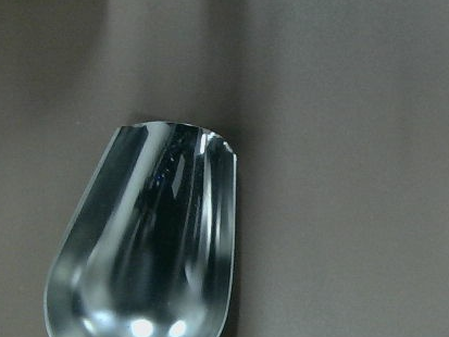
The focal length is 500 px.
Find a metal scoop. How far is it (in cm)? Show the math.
Pixel: (140, 291)
Opposite edges: (48, 280), (228, 310)
Size in pixels = √((228 - 48)² + (310 - 280)²) = 182 px
Physical size ≈ 9.8 cm
Depth = focal length · physical size / size in pixels = 500 · 9.8 / 182 = 26.9 cm
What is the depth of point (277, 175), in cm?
30.0
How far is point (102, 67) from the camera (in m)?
0.30
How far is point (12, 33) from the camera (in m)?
0.30
